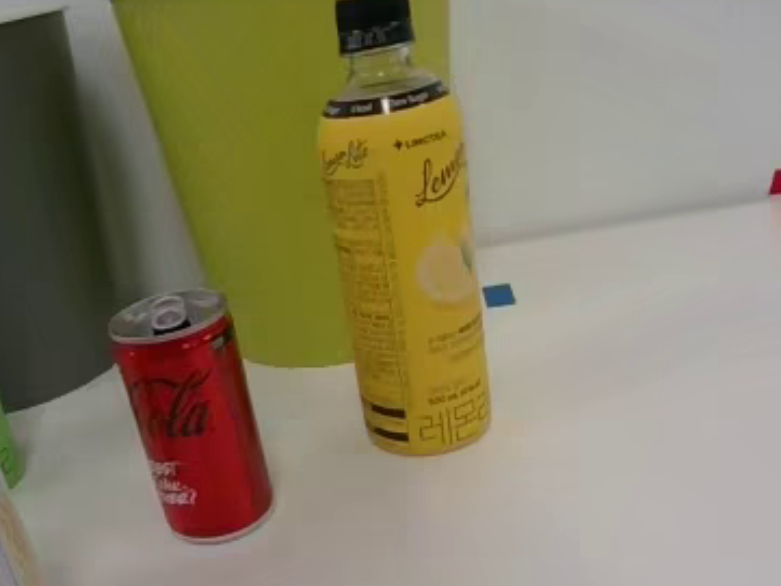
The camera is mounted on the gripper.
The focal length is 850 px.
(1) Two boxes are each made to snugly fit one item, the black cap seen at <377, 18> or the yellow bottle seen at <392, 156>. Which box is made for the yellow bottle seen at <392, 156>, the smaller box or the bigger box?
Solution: the bigger box
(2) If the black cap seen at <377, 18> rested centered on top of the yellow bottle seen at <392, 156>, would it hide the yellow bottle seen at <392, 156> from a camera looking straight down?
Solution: no
